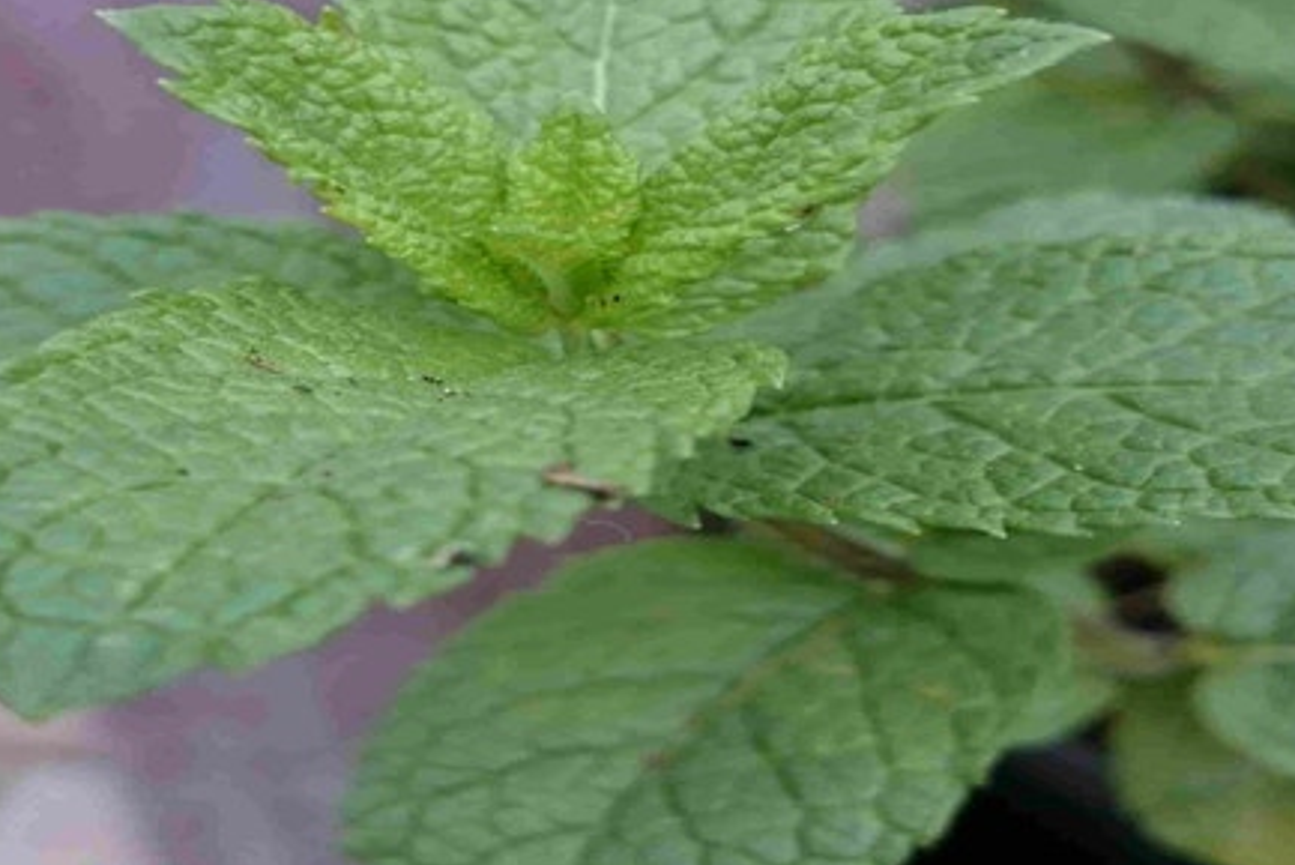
d(the leaf pair seen at (596, 67), the green leaf seen at (273, 480)) ... 4 centimetres
the green leaf seen at (273, 480) z distance from camera ... 13 centimetres
the leaf pair seen at (596, 67) distance from lens ... 17 centimetres
lens-to-point at (1033, 369) distance ... 16 centimetres
distance camera to the point at (1000, 303) ... 16 centimetres
